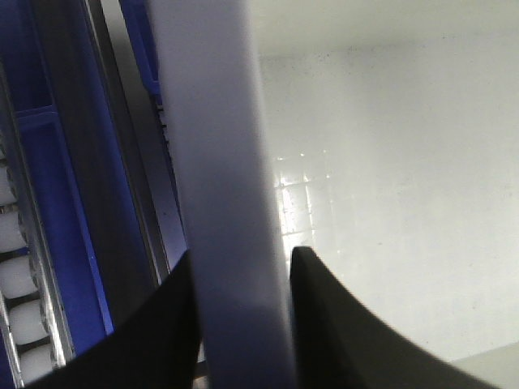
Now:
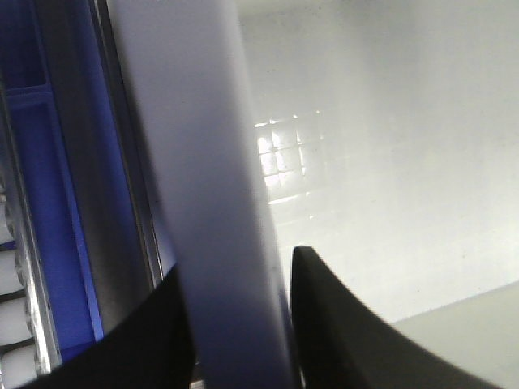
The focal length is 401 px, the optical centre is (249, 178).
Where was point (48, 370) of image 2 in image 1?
[63, 365]
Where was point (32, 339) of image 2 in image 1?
[48, 337]
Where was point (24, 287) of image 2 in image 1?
[38, 289]
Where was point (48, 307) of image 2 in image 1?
[61, 307]
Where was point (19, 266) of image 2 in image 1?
[33, 270]
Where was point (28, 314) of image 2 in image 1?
[43, 315]
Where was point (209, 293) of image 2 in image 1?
moved
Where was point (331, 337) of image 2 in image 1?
on the gripper
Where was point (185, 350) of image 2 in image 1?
on the gripper
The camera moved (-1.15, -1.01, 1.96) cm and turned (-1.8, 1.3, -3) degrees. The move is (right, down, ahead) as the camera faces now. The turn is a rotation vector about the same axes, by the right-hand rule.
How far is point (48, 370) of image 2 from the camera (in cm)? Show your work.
In image 1: (63, 365)
Lens distortion: small
Corrected for the turn = (63, 365) rotated by (1.8, -1.3, 3) degrees = (45, 342)
Parallax in y = 342 − 370 = -28 px
Pixels from centre = 342 − 178 = 164 px
Depth = (focal length × move down − pixels from centre × move ahead) / parallax = (401 × (-1.01) − 164 × 1.96) / (-28) = (-405.01 − 321.44) / (-28) = -726.45 / (-28) = 25.9 cm
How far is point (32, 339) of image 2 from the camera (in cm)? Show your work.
In image 1: (48, 337)
Lens distortion: small
Corrected for the turn = (48, 337) rotated by (1.8, -1.3, 3) degrees = (31, 313)
Parallax in y = 313 − 339 = -26 px
Pixels from centre = 313 − 178 = 135 px
Depth = (focal length × move down − pixels from centre × move ahead) / parallax = (401 × (-1.01) − 135 × 1.96) / (-26) = (-405.01 − 264.6) / (-26) = -669.61 / (-26) = 25.8 cm
